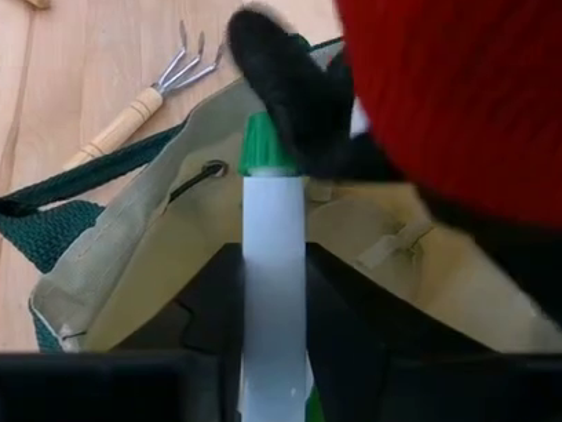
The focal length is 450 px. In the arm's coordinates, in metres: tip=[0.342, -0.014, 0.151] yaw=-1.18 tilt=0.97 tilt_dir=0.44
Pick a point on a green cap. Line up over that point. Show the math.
Green cap: at (266, 160)
Going straight down, the gripper lands at: (265, 259)
Gap right in the picture: about 0.000 m
Gap up in the picture: about 0.014 m
Picture right, in the arm's axes = (cos(yaw), sin(yaw)) = (cos(-1.18), sin(-1.18)) = (0.381, -0.925)
Picture up, in the arm's axes = (-sin(yaw), cos(yaw)) = (0.925, 0.381)
Move = gap right * picture right + gap up * picture up = 0.000 * (0.381, -0.925) + 0.014 * (0.925, 0.381) = (0.013, 0.005) m
New position = tip + move = (0.342, -0.014) + (0.013, 0.005) = (0.355, -0.009) m
Length of the move = sqrt(0.013^2 + 0.005^2) = 0.014 m
Lined up before moving (within 0.02 m)? 0.014 < 0.02, so yes
